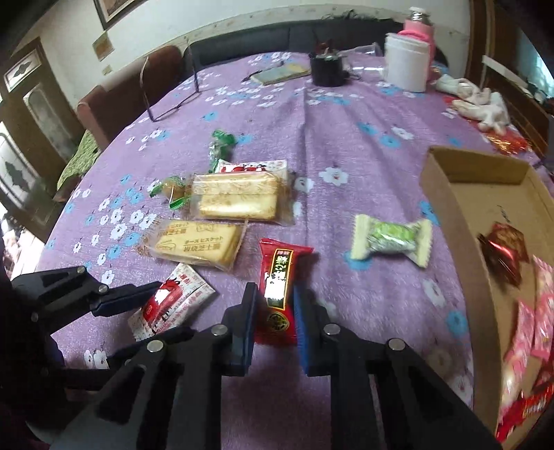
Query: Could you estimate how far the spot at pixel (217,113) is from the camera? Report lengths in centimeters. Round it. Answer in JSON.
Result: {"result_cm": 29}
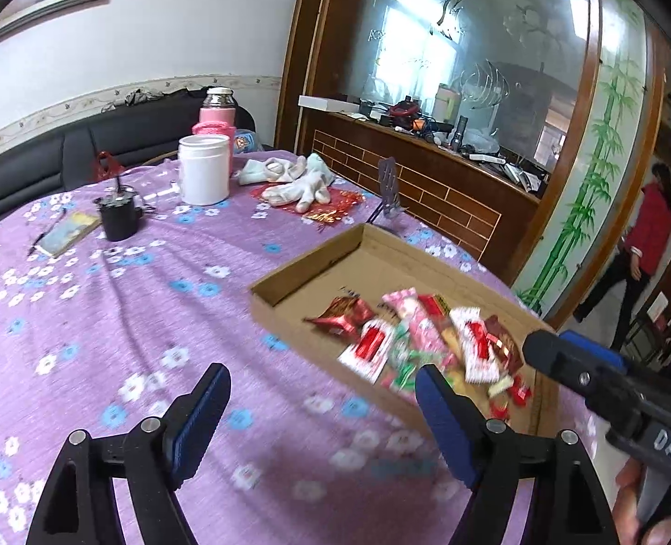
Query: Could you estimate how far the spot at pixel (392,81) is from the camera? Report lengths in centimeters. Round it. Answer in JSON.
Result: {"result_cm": 113}
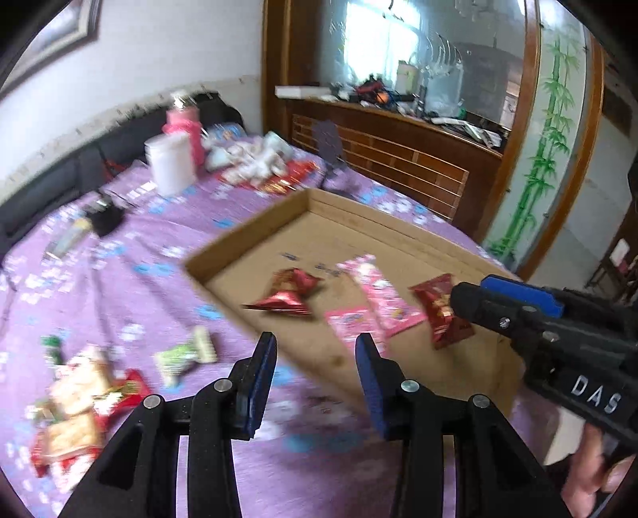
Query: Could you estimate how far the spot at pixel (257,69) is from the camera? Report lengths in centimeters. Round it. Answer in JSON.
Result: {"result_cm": 130}
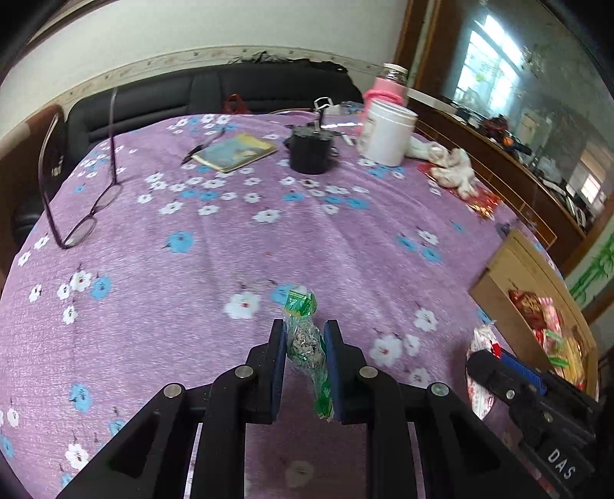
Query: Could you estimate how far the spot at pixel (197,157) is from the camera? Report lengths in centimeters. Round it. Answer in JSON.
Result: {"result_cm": 29}
